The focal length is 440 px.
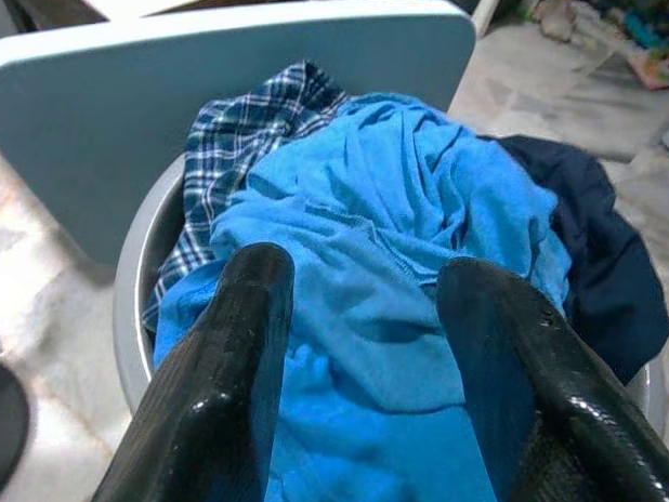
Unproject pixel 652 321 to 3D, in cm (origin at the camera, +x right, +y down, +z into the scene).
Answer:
(20.1, 4.5, 27.1)

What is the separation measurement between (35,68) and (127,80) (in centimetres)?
4.8

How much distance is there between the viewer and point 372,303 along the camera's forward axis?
189mm

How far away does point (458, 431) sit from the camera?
0.17 meters

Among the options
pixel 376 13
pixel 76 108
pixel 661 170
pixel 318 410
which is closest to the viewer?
pixel 318 410

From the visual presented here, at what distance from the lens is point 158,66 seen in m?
0.28

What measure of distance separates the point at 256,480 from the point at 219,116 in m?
0.26

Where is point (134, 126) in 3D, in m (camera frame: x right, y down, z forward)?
(-0.139, -0.087, 0.303)

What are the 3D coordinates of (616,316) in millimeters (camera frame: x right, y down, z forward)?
(183, 43, 280)

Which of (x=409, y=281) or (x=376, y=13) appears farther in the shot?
(x=376, y=13)

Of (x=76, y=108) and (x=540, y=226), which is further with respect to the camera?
(x=76, y=108)

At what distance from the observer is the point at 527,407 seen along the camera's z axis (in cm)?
6.3

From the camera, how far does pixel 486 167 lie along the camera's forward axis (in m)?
0.22

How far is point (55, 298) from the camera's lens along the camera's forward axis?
2.744 ft

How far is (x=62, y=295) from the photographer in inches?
33.07

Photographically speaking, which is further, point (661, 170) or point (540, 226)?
point (661, 170)

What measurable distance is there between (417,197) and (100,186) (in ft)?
0.79

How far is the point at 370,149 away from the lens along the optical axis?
0.24m

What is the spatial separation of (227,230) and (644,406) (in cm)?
25.1

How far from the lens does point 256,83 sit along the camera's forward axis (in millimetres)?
323

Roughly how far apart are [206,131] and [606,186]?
0.28m

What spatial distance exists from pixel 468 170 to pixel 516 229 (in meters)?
0.04

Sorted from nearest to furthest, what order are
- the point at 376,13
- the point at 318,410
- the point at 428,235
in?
the point at 318,410
the point at 428,235
the point at 376,13
